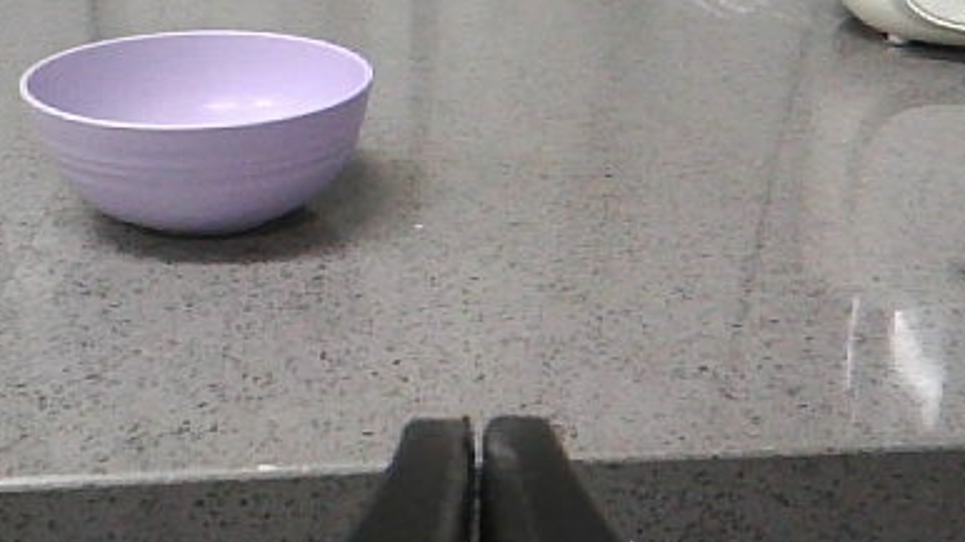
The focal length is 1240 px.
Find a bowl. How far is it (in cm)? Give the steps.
Position in the image: (196, 133)
Endpoints: (38, 132), (358, 132)
Span in pixels = 358 - 38 = 320 px
True span ≈ 11.5 cm
Depth = focal length · true span / span in pixels = 1240 · 11.5 / 320 = 44.6 cm
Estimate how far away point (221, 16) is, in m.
0.83
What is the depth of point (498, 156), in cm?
58.4
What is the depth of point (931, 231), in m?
0.51
